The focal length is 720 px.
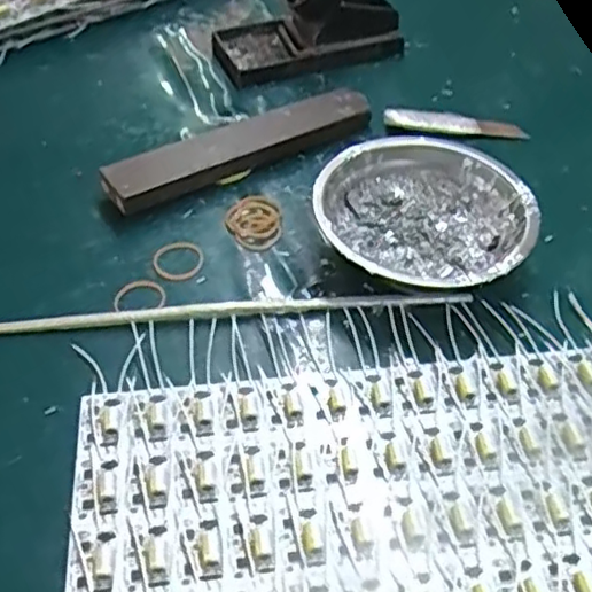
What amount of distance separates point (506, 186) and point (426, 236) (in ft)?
0.185

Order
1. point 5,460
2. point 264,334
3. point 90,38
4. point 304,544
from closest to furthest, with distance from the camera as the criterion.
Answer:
point 304,544 → point 5,460 → point 264,334 → point 90,38

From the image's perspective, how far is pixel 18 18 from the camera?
1.868ft

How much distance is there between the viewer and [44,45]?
58.0 centimetres

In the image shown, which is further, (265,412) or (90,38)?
(90,38)

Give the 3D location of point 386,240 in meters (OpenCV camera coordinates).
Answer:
(0.055, -0.034, 0.440)

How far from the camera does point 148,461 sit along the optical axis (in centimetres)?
34.5

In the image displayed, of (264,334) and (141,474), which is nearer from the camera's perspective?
(141,474)

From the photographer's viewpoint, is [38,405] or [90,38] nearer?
[38,405]

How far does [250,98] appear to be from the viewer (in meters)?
0.555

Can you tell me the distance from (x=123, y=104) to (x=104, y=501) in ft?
1.024

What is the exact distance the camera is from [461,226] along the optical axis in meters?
0.446

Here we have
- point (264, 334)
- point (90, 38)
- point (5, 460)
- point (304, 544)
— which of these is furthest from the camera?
point (90, 38)

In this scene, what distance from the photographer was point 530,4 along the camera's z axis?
63.6cm

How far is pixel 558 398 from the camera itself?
0.372 meters

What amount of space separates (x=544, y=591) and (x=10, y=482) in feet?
0.811

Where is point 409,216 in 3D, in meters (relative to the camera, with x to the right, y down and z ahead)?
(0.072, -0.050, 0.455)

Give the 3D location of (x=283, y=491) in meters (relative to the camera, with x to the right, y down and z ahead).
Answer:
(-0.006, 0.091, 0.336)

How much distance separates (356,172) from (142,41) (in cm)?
25.8

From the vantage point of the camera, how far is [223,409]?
36.3 centimetres

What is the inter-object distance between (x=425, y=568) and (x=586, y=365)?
14.7 centimetres

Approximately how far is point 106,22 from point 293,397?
0.402 metres

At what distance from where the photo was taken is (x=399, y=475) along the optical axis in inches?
13.50
